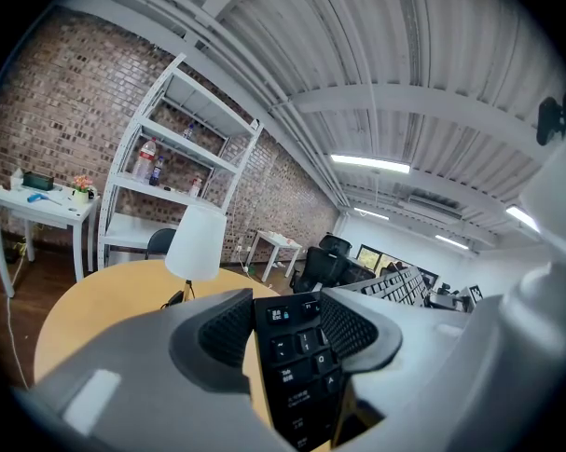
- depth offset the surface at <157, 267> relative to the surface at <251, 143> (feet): -2
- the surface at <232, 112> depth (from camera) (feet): 3
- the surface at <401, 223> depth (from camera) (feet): 13
